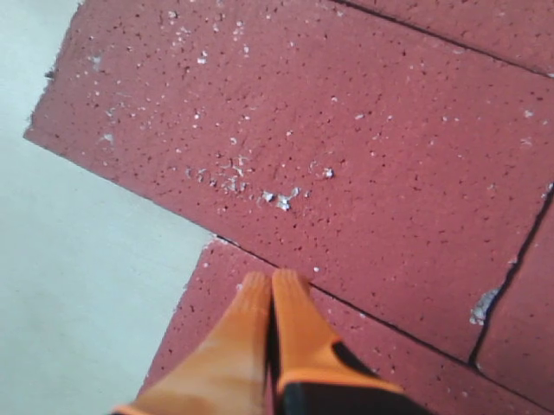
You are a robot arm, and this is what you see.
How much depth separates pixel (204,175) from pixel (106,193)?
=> Around 67 millimetres deeper.
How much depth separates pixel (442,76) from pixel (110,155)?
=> Around 37 millimetres deeper.
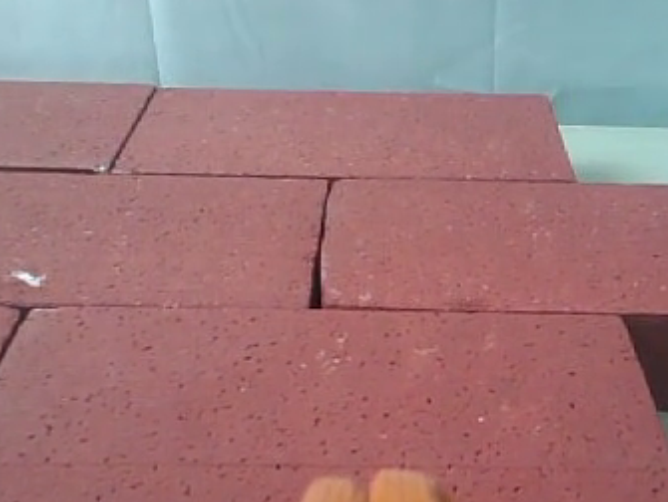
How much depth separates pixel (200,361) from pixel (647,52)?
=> Around 290 millimetres deeper.
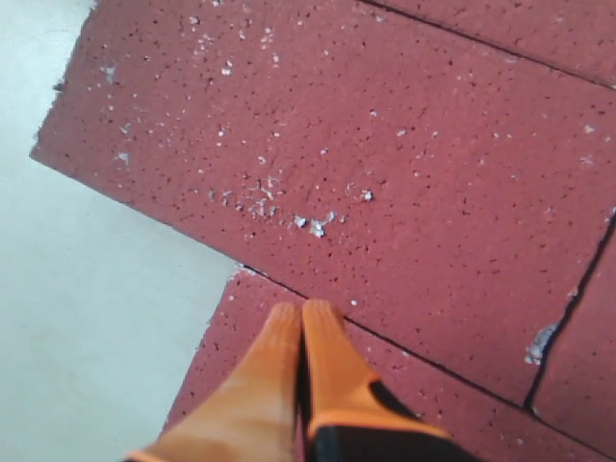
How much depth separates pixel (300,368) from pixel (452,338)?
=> Around 87 millimetres deeper.
